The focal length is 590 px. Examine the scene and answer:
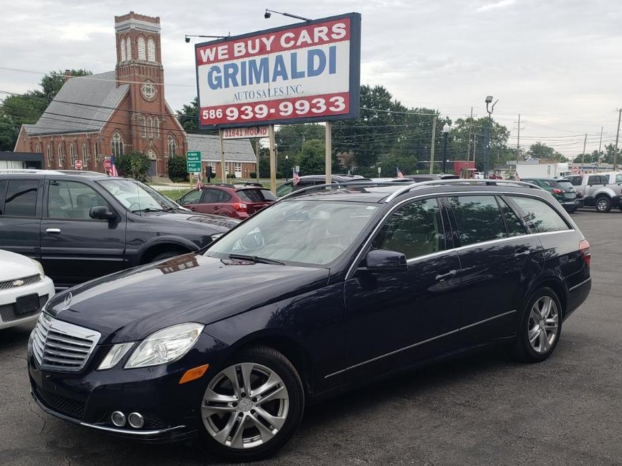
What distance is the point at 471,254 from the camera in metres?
4.68

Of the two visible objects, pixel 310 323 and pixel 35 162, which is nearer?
pixel 310 323

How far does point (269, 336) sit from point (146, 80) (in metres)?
78.0

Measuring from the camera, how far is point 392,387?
4.67 meters

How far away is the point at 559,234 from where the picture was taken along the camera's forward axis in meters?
5.60

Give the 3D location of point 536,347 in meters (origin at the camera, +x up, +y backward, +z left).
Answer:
(-1.03, -5.29, -2.04)

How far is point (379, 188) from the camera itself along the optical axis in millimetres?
4812

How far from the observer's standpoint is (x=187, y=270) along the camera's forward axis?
13.8ft

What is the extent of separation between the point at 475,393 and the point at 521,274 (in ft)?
3.75

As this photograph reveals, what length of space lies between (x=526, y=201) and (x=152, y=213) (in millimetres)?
4717

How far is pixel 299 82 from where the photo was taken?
20.2 m

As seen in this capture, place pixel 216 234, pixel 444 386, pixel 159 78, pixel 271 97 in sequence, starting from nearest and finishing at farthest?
pixel 444 386
pixel 216 234
pixel 271 97
pixel 159 78

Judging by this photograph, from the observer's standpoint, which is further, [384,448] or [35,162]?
[35,162]

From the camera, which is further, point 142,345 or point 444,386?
point 444,386

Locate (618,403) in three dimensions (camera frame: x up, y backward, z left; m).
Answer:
(-1.26, -4.33, -2.27)

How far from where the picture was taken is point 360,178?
19.8 m

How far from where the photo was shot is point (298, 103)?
20.5 m

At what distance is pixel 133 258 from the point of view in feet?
24.0

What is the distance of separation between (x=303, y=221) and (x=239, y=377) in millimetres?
1583

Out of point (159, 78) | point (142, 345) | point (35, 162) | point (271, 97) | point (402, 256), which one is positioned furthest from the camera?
point (159, 78)

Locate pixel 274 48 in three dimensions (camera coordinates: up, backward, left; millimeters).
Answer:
(6481, -20531, 1270)

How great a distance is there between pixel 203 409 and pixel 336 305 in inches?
41.9

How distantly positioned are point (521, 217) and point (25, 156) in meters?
62.3
